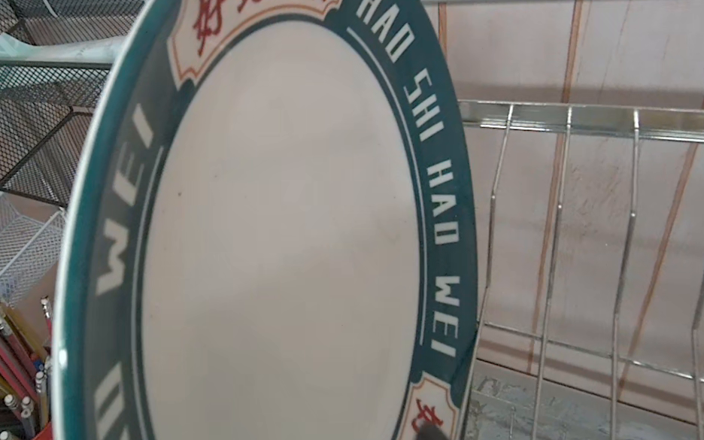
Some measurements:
[request] If I'm looking through this camera, how far away is the point at (387, 301), in metres? Just the number.
[reply] 0.206
[request] If I'm looking through this camera, how far away is the point at (341, 33), in metres? Just the number.
[reply] 0.163
[request] If I'm looking through this camera, how far away is the point at (119, 300), in metres? Just the number.
[reply] 0.083
[request] If I'm looking through this camera, how far away is the point at (66, 65), in metres? Just the number.
[reply] 0.296
